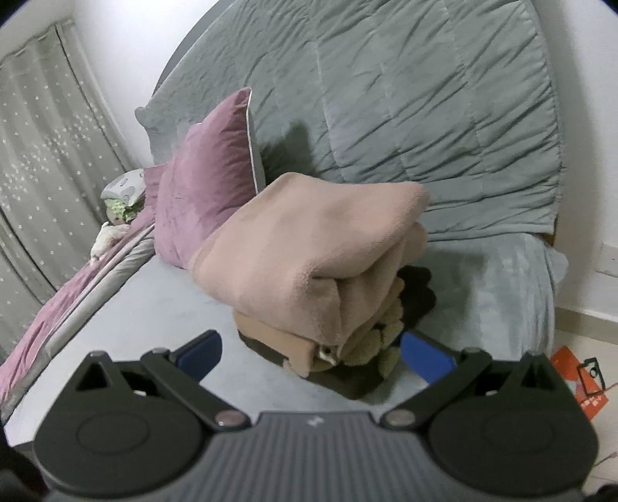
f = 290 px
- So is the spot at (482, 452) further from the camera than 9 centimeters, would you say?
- no
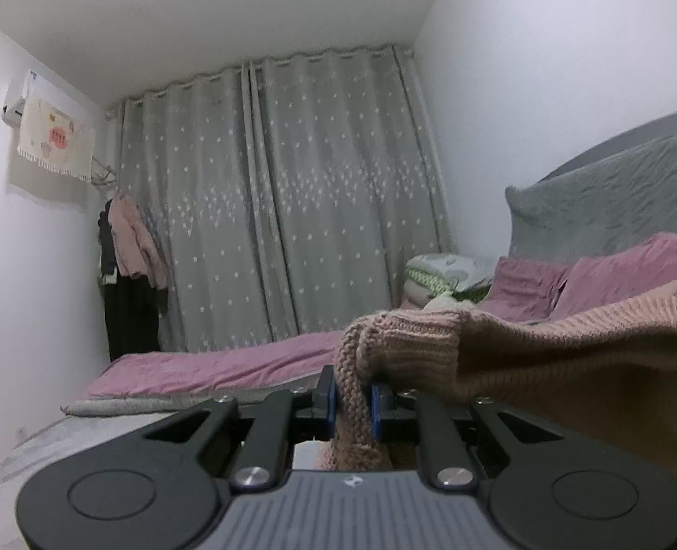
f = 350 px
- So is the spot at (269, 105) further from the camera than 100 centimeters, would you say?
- yes
